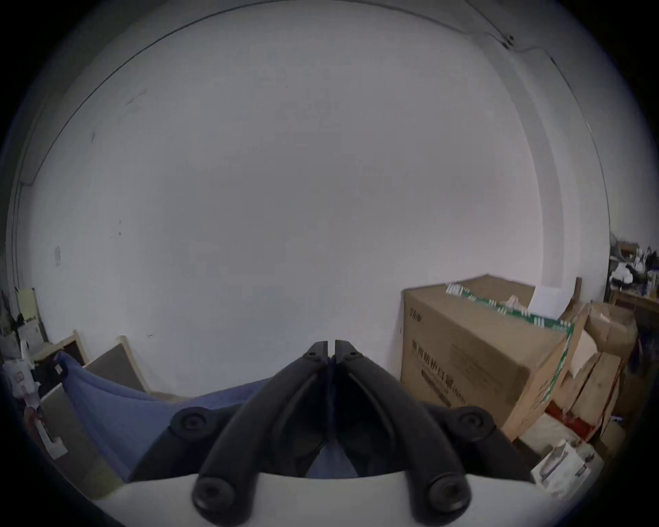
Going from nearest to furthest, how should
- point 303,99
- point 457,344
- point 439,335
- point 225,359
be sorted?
point 457,344 < point 439,335 < point 303,99 < point 225,359

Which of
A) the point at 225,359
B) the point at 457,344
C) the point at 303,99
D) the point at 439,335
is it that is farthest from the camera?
the point at 225,359

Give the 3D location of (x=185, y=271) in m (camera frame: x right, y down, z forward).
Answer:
(-0.602, 0.032, 0.673)

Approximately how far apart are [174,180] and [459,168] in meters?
1.309

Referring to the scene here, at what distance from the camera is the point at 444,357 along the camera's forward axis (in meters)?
0.503

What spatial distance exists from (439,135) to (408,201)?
41.1 cm

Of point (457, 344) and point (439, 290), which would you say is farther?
point (439, 290)

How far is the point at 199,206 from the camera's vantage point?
0.648 meters

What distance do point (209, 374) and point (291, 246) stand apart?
75.8 cm

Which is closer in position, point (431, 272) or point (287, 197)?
point (287, 197)

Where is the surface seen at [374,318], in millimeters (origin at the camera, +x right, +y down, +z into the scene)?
(195, 236, 800)

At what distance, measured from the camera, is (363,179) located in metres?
0.710

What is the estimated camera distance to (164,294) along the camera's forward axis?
2.198 ft

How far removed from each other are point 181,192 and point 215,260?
33.9 cm

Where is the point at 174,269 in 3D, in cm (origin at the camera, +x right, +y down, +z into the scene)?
(-66.5, 2.3, 66.4)

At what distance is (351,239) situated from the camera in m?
0.741

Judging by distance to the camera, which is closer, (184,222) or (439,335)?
(439,335)

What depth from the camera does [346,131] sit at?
2.204 feet

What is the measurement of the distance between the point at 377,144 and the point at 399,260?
0.492m

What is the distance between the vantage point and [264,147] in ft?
2.128

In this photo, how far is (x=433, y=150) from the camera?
0.717 m

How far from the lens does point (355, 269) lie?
760 millimetres

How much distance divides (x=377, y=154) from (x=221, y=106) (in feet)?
2.390
